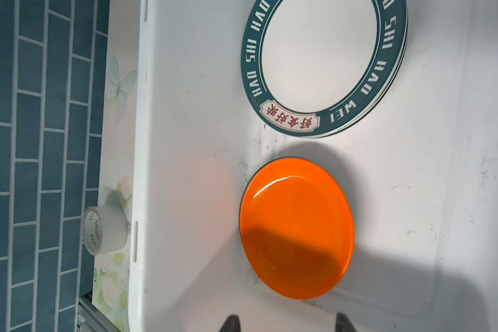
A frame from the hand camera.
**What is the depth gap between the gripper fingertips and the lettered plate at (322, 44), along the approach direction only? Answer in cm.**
The lettered plate at (322, 44) is 24.3cm ahead.

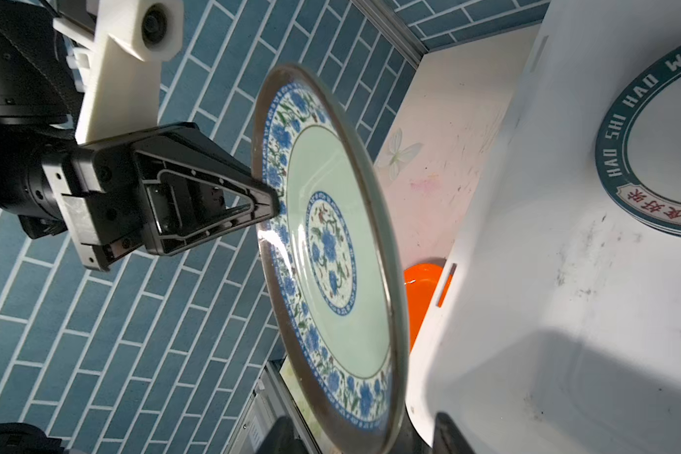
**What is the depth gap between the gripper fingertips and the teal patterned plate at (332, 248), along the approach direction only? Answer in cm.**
The teal patterned plate at (332, 248) is 8.7cm ahead.

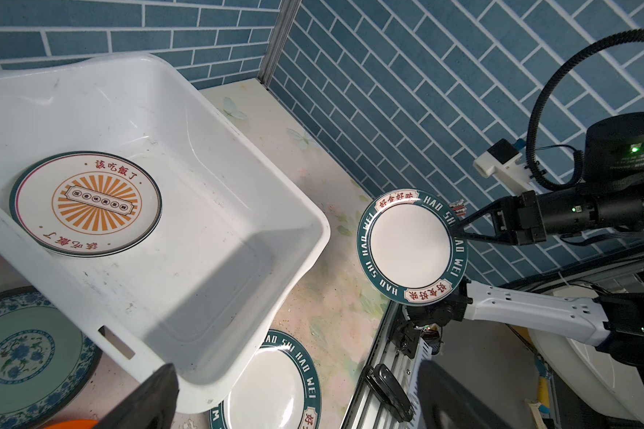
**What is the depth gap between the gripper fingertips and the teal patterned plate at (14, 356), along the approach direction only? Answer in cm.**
The teal patterned plate at (14, 356) is 13.5cm ahead.

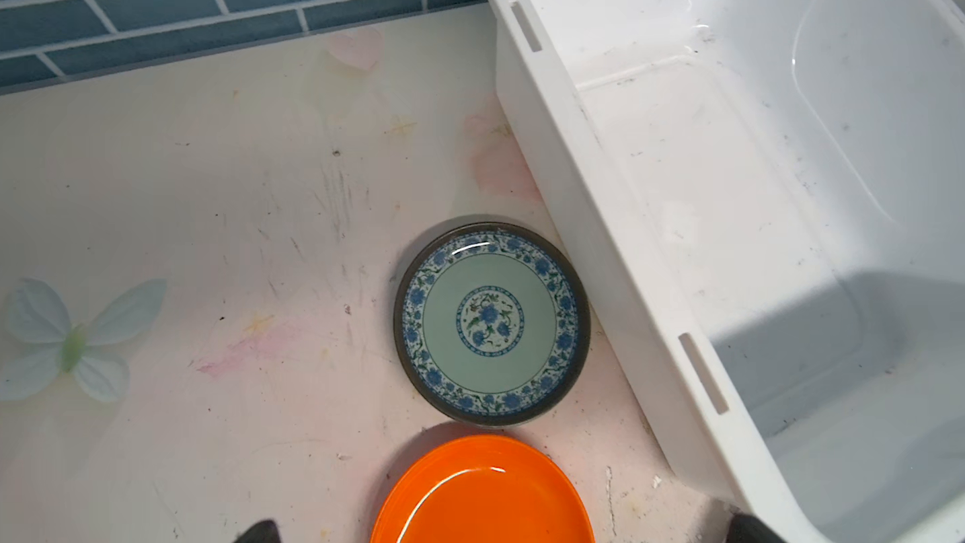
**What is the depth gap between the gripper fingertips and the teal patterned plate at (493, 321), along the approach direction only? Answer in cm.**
The teal patterned plate at (493, 321) is 24.7cm ahead.

